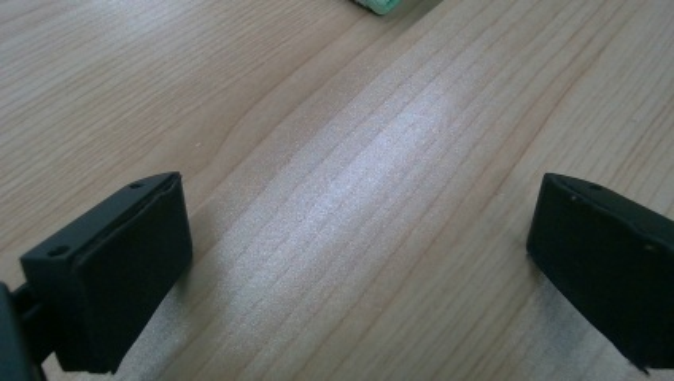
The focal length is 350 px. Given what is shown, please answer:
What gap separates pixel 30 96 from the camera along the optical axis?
0.115 meters

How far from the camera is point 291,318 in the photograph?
9.0 cm

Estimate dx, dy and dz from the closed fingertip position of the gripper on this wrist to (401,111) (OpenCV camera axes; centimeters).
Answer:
(1.1, -2.8, 0.3)

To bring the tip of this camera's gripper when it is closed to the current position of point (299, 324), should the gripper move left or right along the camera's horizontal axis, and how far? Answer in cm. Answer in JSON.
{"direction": "left", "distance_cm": 2.0}

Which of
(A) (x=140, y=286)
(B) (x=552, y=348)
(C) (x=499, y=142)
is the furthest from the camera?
(C) (x=499, y=142)

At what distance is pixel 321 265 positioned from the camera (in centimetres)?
9.5

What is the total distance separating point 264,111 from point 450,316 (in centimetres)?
8.3

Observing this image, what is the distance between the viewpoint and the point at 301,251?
97 mm

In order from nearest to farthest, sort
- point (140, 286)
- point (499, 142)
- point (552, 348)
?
point (140, 286) → point (552, 348) → point (499, 142)

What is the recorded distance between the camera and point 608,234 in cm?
6.4

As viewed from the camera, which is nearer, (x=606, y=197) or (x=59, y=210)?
(x=606, y=197)

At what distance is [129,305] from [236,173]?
0.163 ft

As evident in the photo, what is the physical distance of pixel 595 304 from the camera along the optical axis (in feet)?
0.224

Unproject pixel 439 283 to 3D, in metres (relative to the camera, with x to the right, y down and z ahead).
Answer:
(0.028, 0.025, 0.094)

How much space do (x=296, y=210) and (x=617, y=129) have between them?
0.109 metres

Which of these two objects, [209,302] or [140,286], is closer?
[140,286]

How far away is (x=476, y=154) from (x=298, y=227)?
6.0cm

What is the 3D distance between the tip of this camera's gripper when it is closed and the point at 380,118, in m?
0.026

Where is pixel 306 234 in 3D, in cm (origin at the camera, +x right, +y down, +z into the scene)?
(-0.9, 1.2, 9.8)

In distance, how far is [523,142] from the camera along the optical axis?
0.363 ft

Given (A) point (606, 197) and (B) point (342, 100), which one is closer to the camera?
(A) point (606, 197)

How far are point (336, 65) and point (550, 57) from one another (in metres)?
0.078

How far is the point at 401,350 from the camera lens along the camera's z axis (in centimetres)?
8.7

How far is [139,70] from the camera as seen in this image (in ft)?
0.392

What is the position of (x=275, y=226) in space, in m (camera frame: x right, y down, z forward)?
(-0.018, 0.010, 0.099)

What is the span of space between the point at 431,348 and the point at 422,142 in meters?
0.060

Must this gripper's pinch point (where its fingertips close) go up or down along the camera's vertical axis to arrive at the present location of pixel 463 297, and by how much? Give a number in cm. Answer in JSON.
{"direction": "down", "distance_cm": 2.7}
